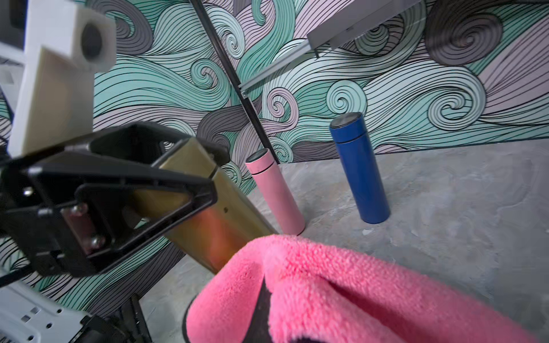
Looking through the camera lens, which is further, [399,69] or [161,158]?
[399,69]

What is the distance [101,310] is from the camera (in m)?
0.575

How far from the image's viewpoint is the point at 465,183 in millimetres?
406

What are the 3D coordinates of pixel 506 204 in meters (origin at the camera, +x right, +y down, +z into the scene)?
(0.396, 0.057, 0.334)

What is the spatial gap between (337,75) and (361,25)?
0.239 m

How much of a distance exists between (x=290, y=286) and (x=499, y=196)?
0.489 m

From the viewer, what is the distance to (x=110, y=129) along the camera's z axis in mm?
136

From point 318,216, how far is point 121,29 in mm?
819

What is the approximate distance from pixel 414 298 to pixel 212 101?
888mm

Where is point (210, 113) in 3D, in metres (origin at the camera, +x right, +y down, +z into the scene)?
(-0.293, -0.226, 0.822)

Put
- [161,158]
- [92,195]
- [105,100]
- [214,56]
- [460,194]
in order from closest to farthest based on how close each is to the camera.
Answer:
[92,195], [161,158], [460,194], [105,100], [214,56]

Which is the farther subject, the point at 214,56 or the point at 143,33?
the point at 214,56

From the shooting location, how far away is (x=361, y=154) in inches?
14.21

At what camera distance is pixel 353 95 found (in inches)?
25.45

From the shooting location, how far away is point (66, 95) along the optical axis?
11.6 cm

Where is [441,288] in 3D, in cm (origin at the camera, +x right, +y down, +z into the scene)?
(5.9, 4.0, 7.0)

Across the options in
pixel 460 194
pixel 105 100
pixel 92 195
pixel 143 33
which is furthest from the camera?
pixel 143 33

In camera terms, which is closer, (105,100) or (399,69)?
(399,69)

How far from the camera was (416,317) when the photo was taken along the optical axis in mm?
64

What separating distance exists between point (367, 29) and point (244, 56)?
0.552 metres

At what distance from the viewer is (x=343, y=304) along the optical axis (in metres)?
0.057

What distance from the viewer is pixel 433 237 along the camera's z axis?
0.343 m

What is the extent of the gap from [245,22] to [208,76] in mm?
245
